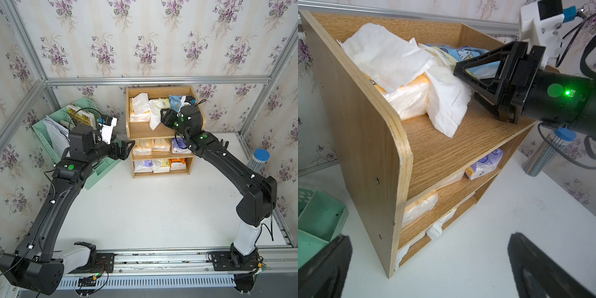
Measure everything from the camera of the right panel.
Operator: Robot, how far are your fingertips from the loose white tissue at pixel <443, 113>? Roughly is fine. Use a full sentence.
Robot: From the end effector fingertips to the loose white tissue at pixel <443, 113> it is 0.16 m.
